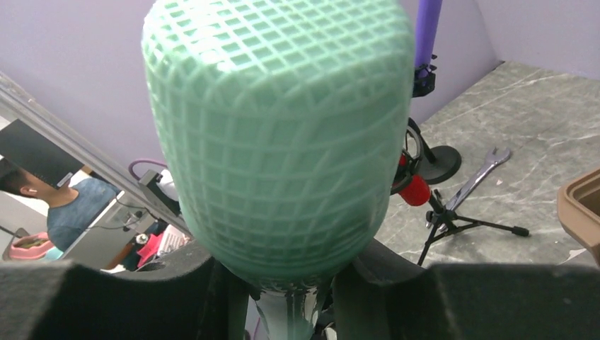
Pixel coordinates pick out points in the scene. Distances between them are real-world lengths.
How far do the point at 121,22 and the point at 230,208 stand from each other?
82.3 centimetres

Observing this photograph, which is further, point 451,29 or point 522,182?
point 451,29

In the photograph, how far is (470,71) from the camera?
86.1cm

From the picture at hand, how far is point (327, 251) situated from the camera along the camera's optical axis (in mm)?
77

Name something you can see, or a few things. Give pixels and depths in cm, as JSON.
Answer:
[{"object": "green microphone", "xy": [276, 134], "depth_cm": 5.6}]

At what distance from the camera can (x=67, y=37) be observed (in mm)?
690

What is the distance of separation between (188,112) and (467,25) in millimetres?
944

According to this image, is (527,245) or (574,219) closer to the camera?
(574,219)

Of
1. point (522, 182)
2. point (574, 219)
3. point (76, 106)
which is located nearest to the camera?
point (574, 219)

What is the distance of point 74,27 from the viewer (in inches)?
26.91

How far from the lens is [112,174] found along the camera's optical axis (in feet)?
2.63

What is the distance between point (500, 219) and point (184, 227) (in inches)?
31.46

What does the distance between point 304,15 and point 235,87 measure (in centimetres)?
2.3

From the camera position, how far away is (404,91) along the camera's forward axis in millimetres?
62

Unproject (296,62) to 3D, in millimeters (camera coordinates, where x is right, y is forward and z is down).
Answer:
(-2, 55, -19)

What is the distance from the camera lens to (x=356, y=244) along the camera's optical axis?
0.264ft

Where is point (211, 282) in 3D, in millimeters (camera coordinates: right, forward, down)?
(-23, 75, 28)

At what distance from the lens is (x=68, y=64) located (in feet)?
2.34
